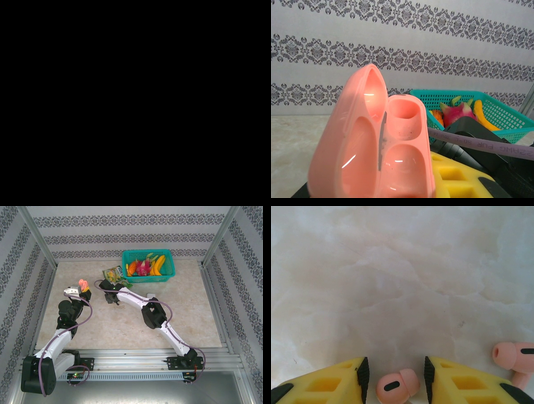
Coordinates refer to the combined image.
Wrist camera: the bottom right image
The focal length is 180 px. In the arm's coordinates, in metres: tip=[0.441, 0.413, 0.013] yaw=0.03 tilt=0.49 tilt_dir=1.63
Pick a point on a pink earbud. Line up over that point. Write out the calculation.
Pink earbud: at (398, 386)
Going straight down, the gripper lands at: (396, 364)
Gap right in the picture ~ 0.001 m
Gap up in the picture ~ -0.008 m
Picture right, in the arm's axes = (cos(yaw), sin(yaw)) = (cos(0.03), sin(0.03)) = (1.000, 0.030)
Picture up, in the arm's axes = (-sin(yaw), cos(yaw)) = (-0.030, 1.000)
Move = gap right * picture right + gap up * picture up = 0.001 * (1.000, 0.030) + (-0.008) * (-0.030, 1.000) = (0.001, -0.008) m
New position = tip + move = (0.441, 0.413) + (0.001, -0.008) = (0.442, 0.405) m
Length of the move = sqrt(0.001**2 + (-0.008)**2) = 0.008 m
Already lined up (within 0.02 m)? 0.008 < 0.02, so yes
